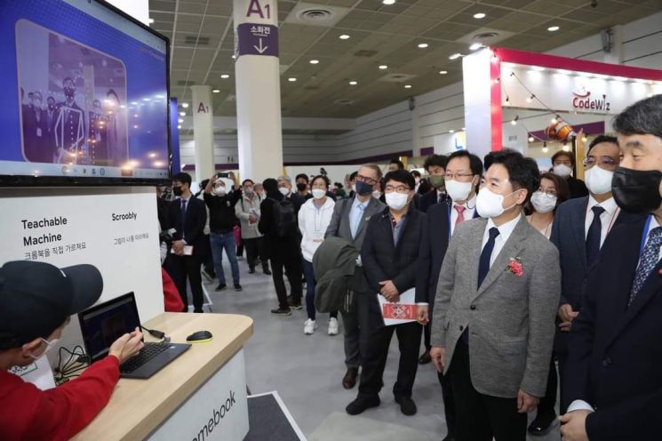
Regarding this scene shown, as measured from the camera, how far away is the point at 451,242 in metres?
2.04

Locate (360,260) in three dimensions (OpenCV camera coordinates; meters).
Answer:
(0.20, 0.28, 3.06)

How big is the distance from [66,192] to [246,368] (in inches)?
98.0

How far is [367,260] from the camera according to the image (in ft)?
9.53

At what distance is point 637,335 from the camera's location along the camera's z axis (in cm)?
112

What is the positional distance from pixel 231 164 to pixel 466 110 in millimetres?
16053

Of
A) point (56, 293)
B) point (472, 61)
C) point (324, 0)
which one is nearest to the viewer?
point (56, 293)

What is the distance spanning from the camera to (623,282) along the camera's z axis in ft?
3.98

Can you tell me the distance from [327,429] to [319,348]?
1.37 metres

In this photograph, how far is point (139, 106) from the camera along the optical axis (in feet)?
6.13

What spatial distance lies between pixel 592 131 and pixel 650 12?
236 centimetres

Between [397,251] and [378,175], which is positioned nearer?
[397,251]

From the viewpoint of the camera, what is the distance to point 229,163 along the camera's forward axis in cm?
2127

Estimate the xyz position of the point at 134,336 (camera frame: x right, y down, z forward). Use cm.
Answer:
(-64, 38, 144)

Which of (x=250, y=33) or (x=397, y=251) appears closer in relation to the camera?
(x=397, y=251)

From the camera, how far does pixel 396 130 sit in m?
17.8

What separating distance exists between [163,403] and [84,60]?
117 centimetres

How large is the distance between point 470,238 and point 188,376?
126 centimetres

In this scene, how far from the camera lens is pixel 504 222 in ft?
6.24

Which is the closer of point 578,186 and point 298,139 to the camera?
point 578,186

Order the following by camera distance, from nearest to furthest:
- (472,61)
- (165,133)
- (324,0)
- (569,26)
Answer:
(165,133) < (472,61) < (324,0) < (569,26)

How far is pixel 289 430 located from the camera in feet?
7.97

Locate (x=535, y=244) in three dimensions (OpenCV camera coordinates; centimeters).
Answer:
(81, 9, 175)
